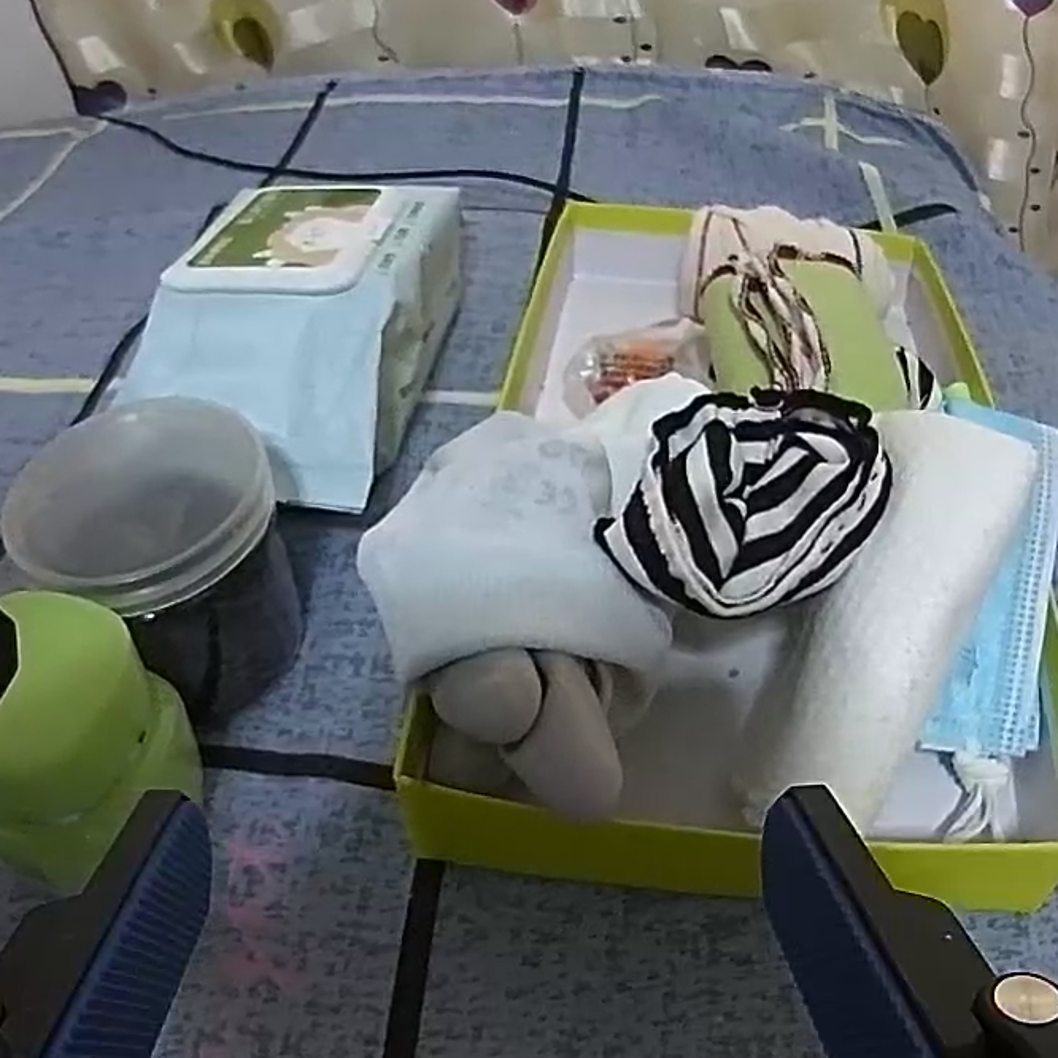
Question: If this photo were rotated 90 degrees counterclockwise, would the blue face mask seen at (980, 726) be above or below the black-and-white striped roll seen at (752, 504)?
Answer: Above

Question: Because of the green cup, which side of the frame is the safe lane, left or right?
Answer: Right

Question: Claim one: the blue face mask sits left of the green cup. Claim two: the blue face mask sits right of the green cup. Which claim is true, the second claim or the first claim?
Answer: The second claim

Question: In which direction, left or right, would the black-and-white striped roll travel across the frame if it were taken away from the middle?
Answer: Right

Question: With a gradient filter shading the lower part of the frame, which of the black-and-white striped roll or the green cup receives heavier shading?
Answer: The green cup

